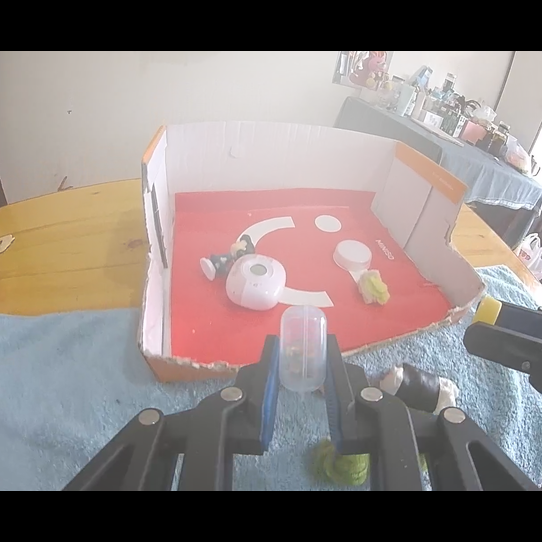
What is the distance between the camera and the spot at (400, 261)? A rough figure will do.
approximately 0.28 m
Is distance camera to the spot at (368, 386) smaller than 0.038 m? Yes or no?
no
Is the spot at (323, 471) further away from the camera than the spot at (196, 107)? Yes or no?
no
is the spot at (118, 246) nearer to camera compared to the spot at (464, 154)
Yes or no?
yes
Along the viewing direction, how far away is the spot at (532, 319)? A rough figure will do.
approximately 0.10 m
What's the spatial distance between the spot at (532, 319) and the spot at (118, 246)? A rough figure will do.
approximately 0.37 m
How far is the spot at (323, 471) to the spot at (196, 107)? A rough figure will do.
approximately 1.27 m
